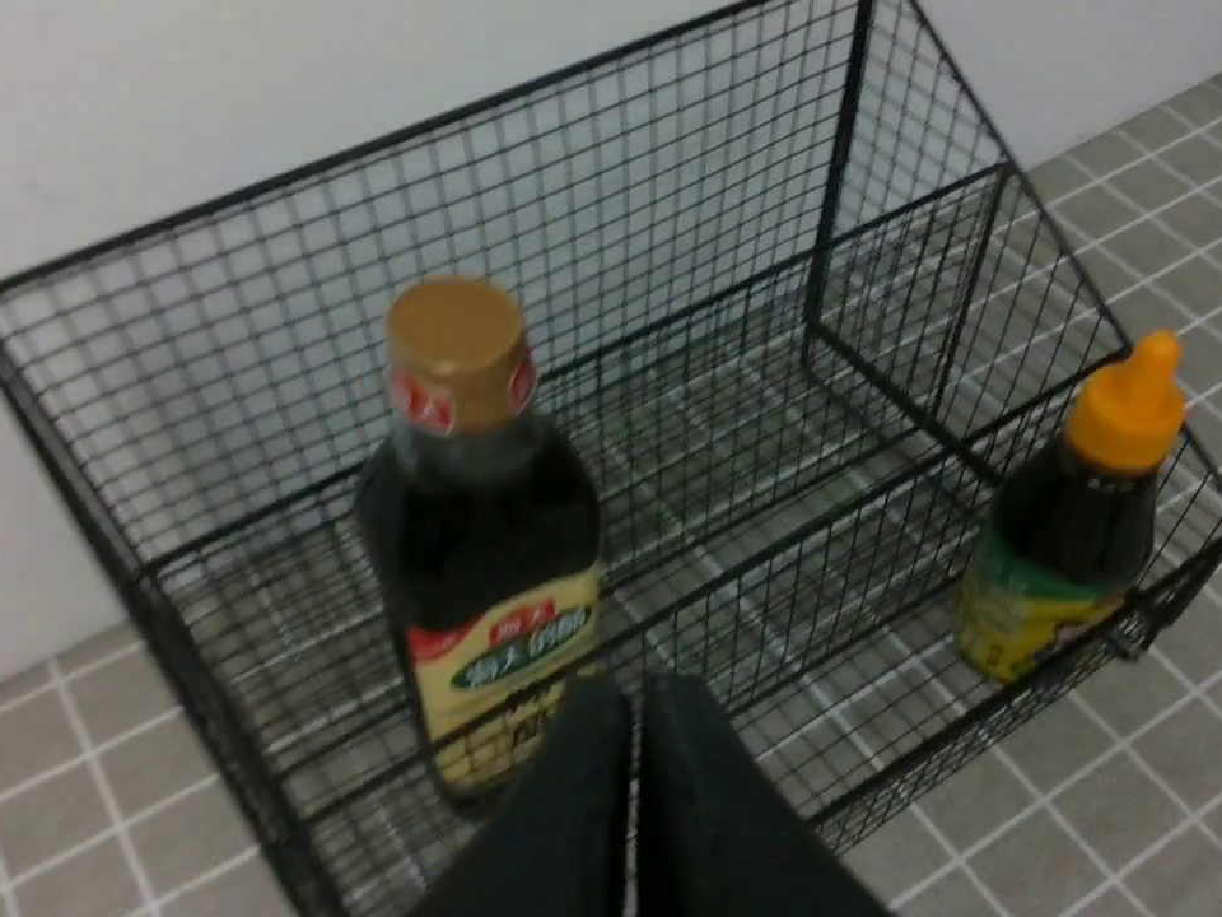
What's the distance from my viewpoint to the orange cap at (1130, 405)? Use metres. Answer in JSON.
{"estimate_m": 0.372}

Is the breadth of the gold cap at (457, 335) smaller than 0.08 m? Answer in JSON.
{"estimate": true}

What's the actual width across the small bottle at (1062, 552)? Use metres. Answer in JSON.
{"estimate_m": 0.054}

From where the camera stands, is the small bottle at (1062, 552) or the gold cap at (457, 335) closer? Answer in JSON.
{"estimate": "gold cap"}

